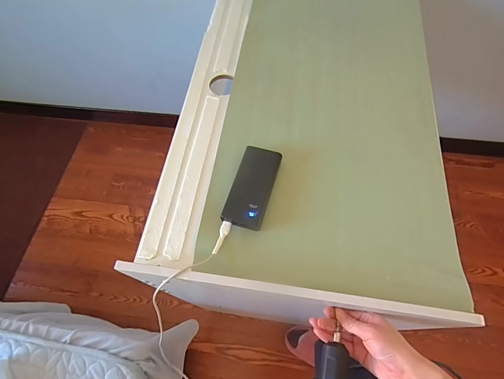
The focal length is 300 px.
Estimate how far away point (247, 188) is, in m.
0.493
